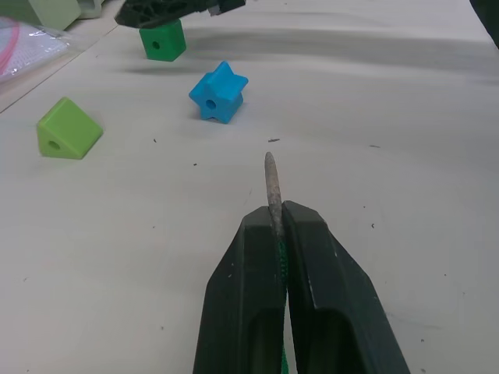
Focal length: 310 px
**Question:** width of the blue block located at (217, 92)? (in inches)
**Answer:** 1.3

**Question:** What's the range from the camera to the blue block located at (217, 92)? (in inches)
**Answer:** 7.6

